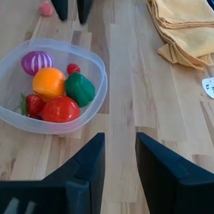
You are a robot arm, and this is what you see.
Operator: Estimate the distance that separates the strawberry seen at x=33, y=104 and the red tomato seen at x=60, y=109. (Unit: centimetres) Roughly is fine.
Robot: 5 centimetres
Operator: What's the z-distance of the strawberry seen at x=33, y=104 from the camera? (Unit: centimetres) Roughly is fine.
Robot: 29 centimetres
Operator: How wide must the gripper open to fit around the red tomato seen at x=60, y=109? (Unit: centimetres) Roughly is fine.
Robot: 5 centimetres
